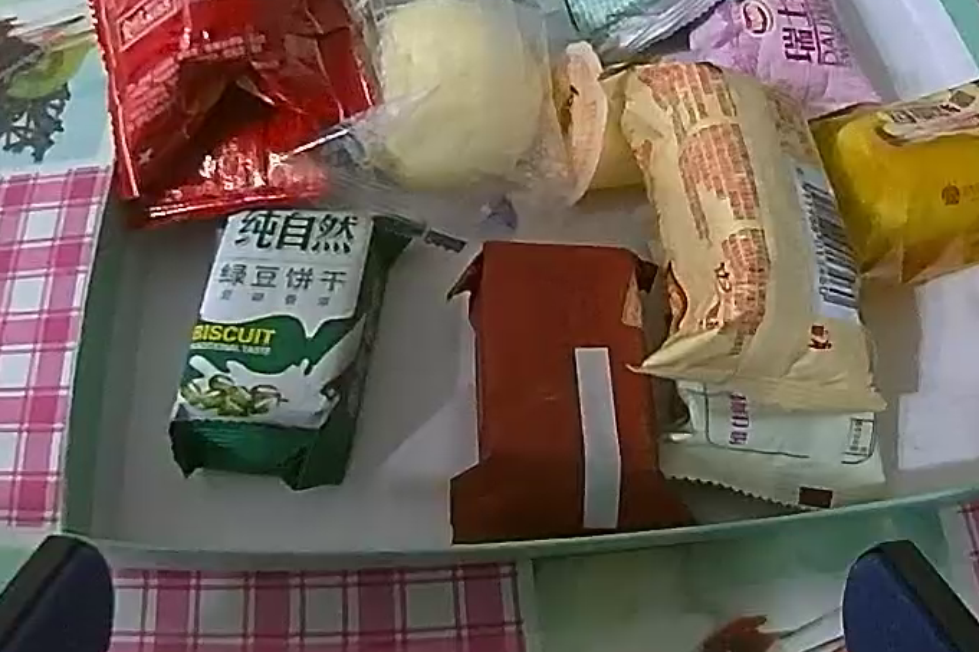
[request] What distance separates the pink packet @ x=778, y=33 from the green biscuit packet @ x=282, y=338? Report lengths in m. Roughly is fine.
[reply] 0.17 m.
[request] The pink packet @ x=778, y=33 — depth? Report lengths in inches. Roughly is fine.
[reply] 10 in.
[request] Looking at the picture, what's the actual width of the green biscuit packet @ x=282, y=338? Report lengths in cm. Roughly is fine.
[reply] 4 cm.
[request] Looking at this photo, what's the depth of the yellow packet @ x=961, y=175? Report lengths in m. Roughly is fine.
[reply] 0.21 m.
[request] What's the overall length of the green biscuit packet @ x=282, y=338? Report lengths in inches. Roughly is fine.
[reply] 3 in.
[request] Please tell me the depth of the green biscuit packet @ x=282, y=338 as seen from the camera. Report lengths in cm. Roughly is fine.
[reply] 21 cm.
